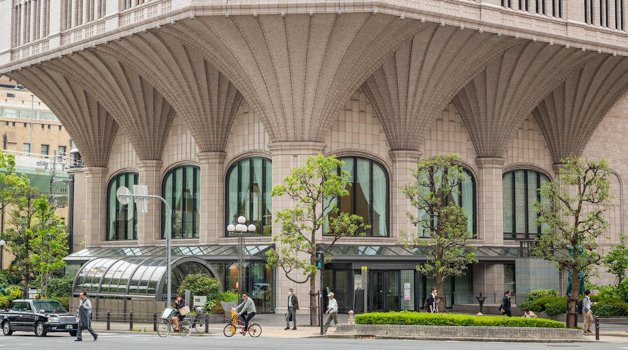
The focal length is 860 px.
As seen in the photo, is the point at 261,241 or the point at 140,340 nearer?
the point at 140,340

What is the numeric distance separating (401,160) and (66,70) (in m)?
21.0

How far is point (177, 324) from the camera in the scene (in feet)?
114

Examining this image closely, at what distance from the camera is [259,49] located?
43.0m

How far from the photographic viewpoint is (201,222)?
51.4m

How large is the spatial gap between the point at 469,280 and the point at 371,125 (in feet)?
39.8

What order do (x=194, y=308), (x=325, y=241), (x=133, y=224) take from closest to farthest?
(x=194, y=308) < (x=325, y=241) < (x=133, y=224)

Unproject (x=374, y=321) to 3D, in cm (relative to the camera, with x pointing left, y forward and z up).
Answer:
(-230, 3281, -560)

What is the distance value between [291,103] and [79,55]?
13938 mm

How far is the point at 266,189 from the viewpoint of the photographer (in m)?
49.2

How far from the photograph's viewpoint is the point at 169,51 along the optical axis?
46.6 m

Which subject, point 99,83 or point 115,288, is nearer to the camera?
point 115,288

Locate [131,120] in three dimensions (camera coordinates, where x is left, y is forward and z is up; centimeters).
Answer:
(1158, 5453, 344)

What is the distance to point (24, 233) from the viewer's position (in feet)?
190

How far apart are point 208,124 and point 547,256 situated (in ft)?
71.3

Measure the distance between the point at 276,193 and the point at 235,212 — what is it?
1278 cm

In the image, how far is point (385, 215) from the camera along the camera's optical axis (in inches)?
1975

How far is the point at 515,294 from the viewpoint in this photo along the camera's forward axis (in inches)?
2024

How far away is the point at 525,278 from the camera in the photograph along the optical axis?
49.3m

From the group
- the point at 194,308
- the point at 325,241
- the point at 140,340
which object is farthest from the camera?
the point at 325,241

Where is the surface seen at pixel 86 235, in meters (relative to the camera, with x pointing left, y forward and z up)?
(16.06, 60.56, -4.29)

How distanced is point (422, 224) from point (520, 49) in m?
13.9

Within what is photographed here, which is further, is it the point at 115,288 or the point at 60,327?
the point at 115,288
